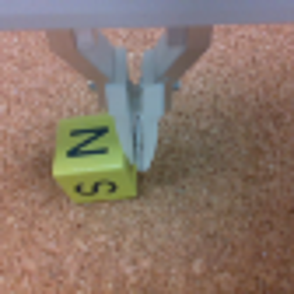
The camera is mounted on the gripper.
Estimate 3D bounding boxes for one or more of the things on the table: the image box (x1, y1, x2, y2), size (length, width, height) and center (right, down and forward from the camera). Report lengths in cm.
1. yellow letter cube: [52, 112, 136, 203]; [3.6, 3.3, 3.7]; [-2.6, 0.7, 19.2] cm

